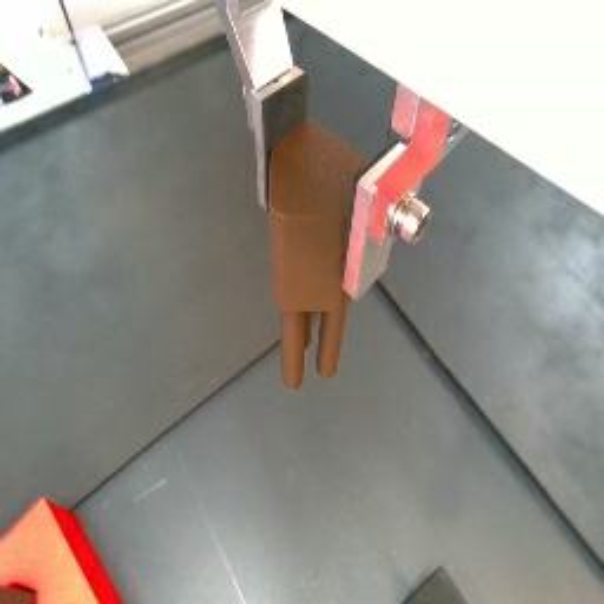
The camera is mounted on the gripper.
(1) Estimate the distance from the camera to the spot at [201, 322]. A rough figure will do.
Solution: about 345 mm
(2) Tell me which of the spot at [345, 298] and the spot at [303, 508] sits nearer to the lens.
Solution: the spot at [345, 298]
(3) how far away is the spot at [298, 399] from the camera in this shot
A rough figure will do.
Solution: about 366 mm
